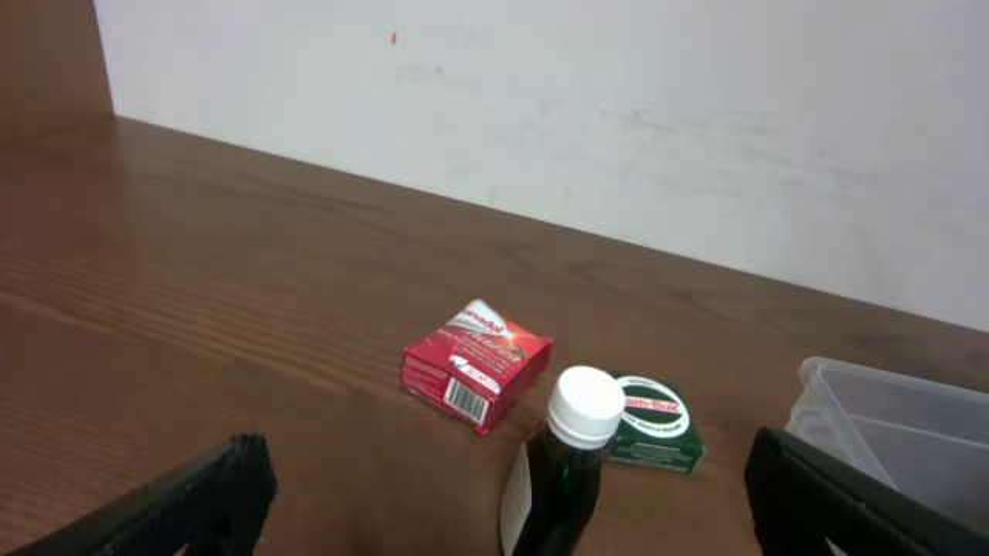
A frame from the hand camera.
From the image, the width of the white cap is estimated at 29 millimetres.
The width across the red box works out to 73 millimetres.
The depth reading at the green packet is 315 millimetres.
